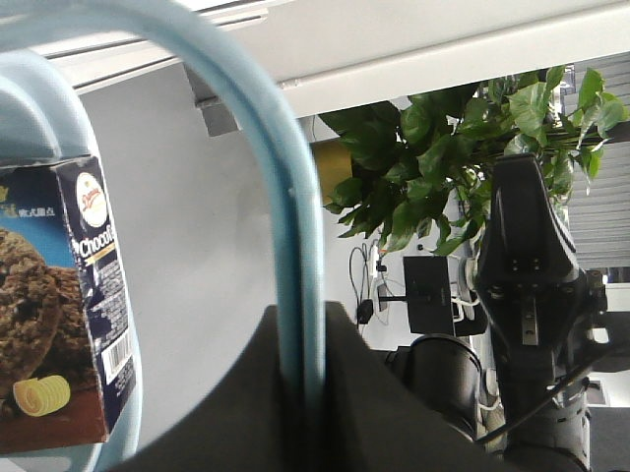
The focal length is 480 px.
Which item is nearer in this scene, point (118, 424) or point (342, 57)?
point (118, 424)

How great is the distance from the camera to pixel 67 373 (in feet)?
0.653

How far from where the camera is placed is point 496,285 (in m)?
0.317

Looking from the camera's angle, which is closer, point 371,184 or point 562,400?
point 562,400

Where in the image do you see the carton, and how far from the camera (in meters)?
(58, 306), 0.197 meters

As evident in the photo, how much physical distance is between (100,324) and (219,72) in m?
0.160

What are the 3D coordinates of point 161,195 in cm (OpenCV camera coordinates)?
(-37.8, -5.4, 129.8)

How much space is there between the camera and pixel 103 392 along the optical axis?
20.4cm

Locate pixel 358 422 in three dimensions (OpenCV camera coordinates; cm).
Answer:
(0.8, 2.9, 6.9)

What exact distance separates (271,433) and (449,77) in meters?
1.162

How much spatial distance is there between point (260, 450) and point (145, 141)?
4.186ft

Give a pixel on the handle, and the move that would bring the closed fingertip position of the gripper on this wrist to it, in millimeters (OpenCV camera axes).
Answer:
(289,217), offset (-3, -30, -32)

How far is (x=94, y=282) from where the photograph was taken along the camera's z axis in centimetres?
20.8

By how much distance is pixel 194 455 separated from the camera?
61 mm

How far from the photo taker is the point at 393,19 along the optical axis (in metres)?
1.079

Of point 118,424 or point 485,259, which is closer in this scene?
point 118,424

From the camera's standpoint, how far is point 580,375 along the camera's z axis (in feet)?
1.037

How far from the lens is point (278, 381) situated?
0.277ft

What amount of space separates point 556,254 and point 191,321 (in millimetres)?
1216
